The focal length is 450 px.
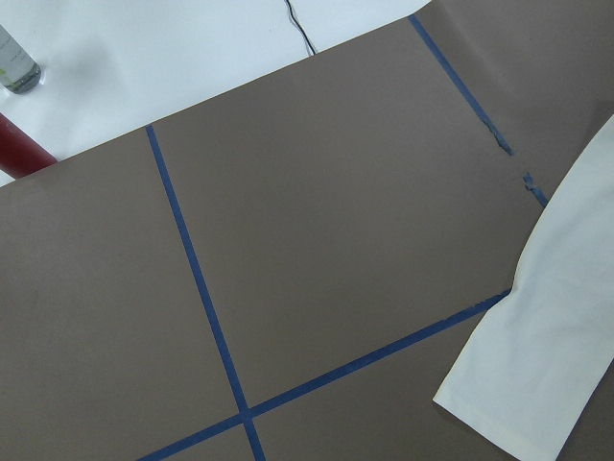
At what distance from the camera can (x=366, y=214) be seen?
53.1 centimetres

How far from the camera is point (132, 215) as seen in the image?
0.563 m

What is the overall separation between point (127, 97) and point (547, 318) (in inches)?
28.15

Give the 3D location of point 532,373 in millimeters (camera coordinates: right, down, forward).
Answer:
(227, 141, 449)

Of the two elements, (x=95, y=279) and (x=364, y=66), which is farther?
(x=364, y=66)

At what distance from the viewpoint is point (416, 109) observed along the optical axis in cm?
57.6

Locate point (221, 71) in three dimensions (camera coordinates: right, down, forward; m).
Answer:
(-0.148, -0.277, 0.767)

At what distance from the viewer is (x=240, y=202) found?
55.5 centimetres

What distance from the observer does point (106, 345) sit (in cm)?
50.6

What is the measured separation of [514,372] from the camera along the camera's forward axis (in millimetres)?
451

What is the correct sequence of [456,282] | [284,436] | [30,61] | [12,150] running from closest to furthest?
[284,436]
[456,282]
[12,150]
[30,61]

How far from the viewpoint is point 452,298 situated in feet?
1.590

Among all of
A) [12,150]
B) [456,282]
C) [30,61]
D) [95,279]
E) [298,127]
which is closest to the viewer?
[456,282]

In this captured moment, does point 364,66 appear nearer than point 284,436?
No

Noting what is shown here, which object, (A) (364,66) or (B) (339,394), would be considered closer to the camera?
(B) (339,394)

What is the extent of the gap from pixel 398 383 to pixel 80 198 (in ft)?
1.493

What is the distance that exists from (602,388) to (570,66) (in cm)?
39.6

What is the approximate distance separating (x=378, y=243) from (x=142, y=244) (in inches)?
11.26

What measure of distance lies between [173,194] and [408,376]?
355 millimetres

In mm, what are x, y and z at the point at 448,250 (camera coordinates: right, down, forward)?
(159, 19, 505)

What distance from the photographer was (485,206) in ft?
1.701

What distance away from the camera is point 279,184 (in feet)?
1.829

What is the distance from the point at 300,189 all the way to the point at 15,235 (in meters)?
0.371
